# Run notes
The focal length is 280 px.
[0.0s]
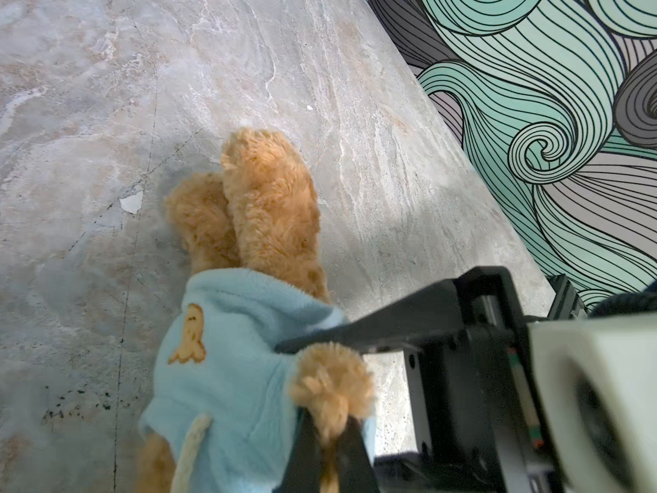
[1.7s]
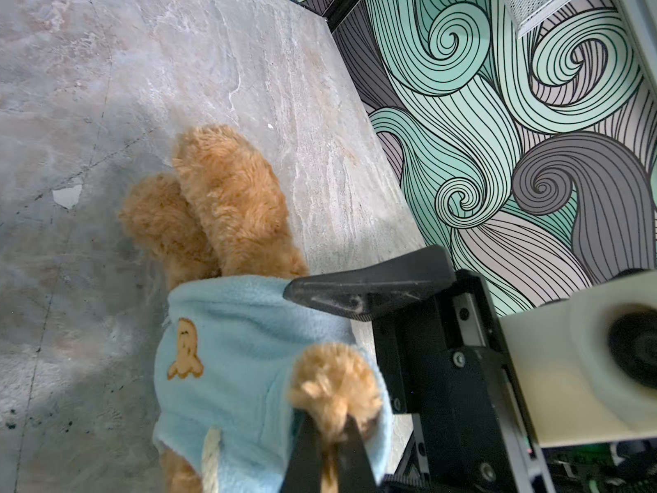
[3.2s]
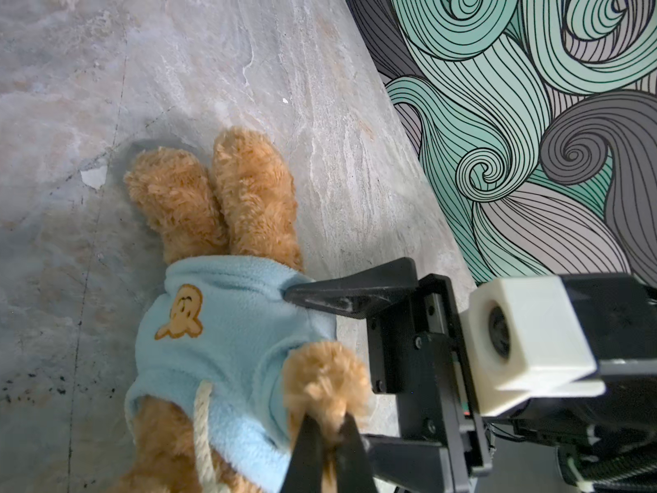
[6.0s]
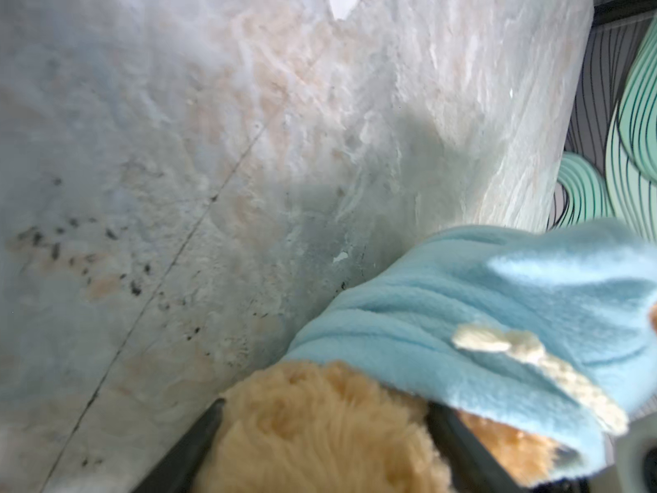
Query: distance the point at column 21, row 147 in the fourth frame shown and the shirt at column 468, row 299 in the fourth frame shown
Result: Around 134 millimetres
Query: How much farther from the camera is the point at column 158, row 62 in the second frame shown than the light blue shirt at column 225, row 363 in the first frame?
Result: 175 millimetres
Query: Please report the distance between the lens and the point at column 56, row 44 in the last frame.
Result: Around 70 millimetres
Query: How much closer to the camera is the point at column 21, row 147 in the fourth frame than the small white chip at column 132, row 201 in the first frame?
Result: 157 millimetres
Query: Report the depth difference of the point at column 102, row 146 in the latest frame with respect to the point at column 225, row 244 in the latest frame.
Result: Around -29 millimetres
